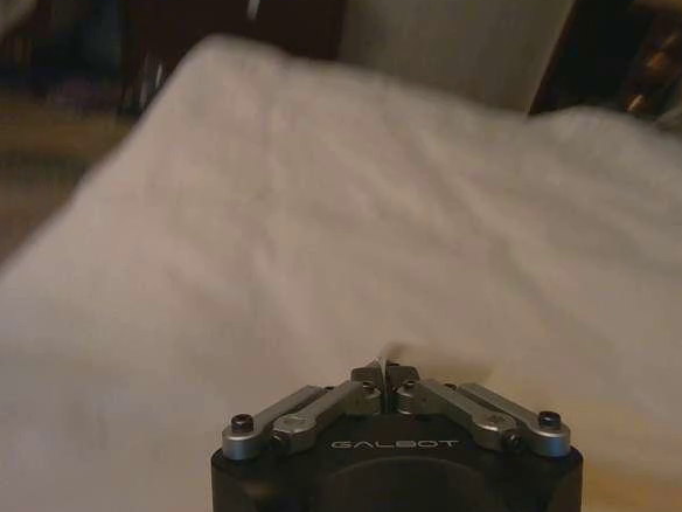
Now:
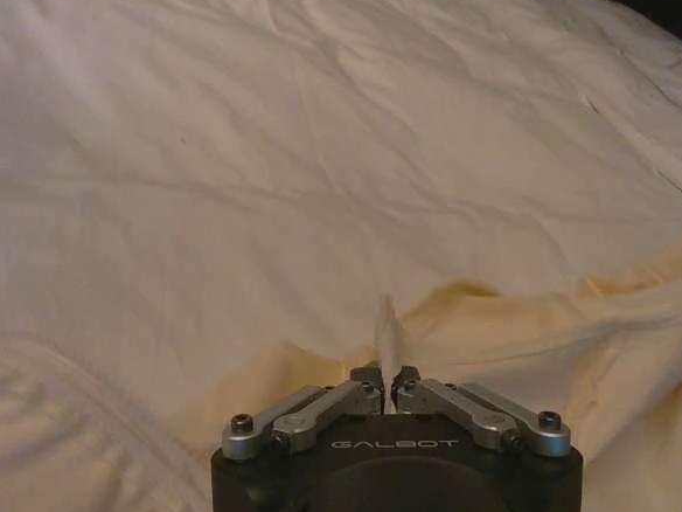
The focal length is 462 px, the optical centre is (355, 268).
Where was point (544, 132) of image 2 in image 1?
out of view
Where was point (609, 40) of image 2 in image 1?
out of view
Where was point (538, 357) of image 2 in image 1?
out of view
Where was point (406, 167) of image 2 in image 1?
[612, 391]
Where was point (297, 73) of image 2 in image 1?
[484, 288]
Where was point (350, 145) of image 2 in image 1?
[550, 370]
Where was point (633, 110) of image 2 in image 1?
out of view
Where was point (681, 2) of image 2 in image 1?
out of view
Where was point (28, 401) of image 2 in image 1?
out of view
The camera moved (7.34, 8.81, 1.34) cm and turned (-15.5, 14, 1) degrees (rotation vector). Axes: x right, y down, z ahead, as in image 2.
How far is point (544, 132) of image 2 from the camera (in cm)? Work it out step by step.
In image 1: out of view, so can't triangulate
Depth ≈ 64.2 cm
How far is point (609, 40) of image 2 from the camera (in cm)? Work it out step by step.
In image 1: out of view, so can't triangulate
Depth ≈ 122.0 cm
